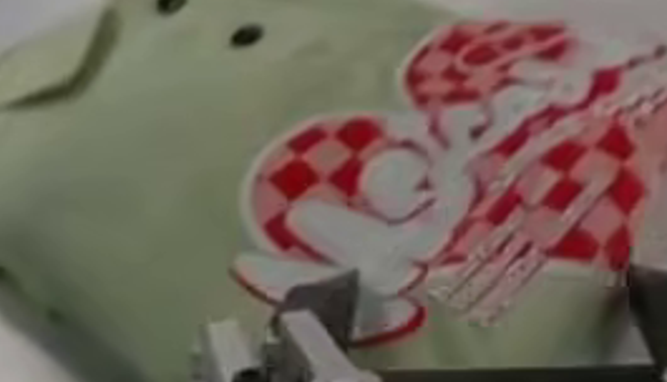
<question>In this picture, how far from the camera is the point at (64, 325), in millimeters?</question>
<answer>approximately 284 millimeters</answer>
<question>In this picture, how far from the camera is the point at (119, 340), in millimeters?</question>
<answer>approximately 241 millimeters</answer>
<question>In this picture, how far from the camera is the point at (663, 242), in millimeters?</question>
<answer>approximately 240 millimeters</answer>
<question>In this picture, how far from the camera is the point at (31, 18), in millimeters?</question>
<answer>approximately 545 millimeters</answer>
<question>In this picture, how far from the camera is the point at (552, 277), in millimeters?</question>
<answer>approximately 229 millimeters</answer>
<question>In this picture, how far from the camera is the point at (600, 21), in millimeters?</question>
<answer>approximately 358 millimeters</answer>
